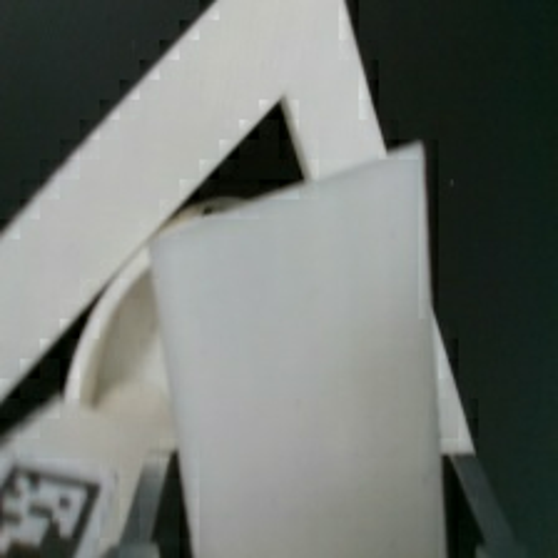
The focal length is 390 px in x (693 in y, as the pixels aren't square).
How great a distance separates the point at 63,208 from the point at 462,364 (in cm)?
14.1

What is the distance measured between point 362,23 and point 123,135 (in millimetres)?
82

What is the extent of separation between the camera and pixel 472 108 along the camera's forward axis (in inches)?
5.66

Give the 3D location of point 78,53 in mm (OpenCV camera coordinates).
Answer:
(-68, -42, 132)

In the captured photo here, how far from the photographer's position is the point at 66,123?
134mm

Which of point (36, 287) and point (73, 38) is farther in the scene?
point (73, 38)

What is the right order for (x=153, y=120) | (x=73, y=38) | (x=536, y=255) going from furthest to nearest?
(x=536, y=255)
(x=73, y=38)
(x=153, y=120)

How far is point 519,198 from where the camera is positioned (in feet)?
0.488

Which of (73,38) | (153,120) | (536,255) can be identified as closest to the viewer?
(153,120)

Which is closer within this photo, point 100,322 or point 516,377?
point 100,322

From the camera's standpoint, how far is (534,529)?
0.165 meters

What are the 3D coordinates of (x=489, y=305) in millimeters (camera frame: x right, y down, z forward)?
(80, 7, 152)

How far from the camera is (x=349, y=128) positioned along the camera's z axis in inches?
4.38

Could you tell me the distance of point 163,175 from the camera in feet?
0.357

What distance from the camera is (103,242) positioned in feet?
0.360

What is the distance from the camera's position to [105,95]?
0.134 m

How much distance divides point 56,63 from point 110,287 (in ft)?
0.174

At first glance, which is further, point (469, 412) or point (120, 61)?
point (469, 412)

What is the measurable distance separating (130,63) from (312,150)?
6.7 centimetres

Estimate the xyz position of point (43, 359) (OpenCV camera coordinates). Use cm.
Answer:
(-8.5, 1.7, 14.1)

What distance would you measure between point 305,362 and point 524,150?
0.123 m

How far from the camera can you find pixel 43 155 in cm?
13.5

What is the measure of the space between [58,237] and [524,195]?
0.158 meters
